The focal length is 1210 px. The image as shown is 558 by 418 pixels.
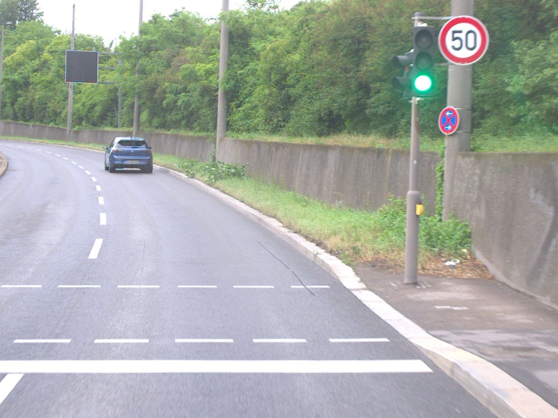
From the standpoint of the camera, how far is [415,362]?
9723 mm

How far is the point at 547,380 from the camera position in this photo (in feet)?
27.7

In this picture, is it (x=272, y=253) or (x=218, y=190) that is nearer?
(x=272, y=253)

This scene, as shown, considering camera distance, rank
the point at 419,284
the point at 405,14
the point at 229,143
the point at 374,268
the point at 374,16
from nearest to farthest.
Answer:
1. the point at 419,284
2. the point at 374,268
3. the point at 405,14
4. the point at 374,16
5. the point at 229,143

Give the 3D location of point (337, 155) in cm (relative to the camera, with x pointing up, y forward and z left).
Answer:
(122, 2783, -135)

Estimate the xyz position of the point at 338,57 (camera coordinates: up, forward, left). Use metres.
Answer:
(3.61, 29.05, -1.42)

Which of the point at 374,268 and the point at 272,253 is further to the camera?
the point at 272,253

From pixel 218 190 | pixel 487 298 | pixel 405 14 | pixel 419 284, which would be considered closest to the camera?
pixel 487 298

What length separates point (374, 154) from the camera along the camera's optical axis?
2440 centimetres

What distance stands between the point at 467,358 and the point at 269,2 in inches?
1651

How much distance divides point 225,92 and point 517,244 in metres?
36.0

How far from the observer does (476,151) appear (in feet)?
59.7

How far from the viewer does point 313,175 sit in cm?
2999

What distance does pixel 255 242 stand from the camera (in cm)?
2080

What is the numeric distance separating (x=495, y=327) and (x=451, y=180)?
7.09 metres

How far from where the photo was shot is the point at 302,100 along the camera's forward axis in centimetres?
3797

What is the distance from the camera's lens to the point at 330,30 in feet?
92.7

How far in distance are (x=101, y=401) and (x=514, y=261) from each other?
8077mm

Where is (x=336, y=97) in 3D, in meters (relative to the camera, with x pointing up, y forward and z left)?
(2.64, 28.67, -1.37)

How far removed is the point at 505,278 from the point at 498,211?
122 centimetres

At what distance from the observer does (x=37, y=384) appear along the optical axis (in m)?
8.56

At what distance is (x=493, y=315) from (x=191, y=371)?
4344mm
